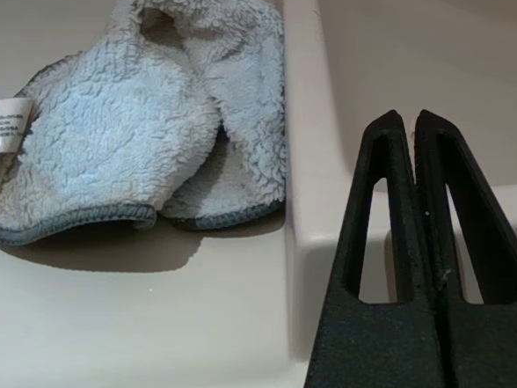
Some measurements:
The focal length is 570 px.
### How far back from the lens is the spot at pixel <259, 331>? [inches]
7.9 in.

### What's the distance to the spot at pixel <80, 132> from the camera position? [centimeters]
21.2 cm.

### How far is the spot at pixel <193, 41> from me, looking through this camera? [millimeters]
225 mm.

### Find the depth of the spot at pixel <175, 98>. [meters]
0.209 m.

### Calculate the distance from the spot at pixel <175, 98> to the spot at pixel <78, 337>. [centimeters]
8.8 cm.

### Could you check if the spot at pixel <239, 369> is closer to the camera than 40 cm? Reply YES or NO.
YES.

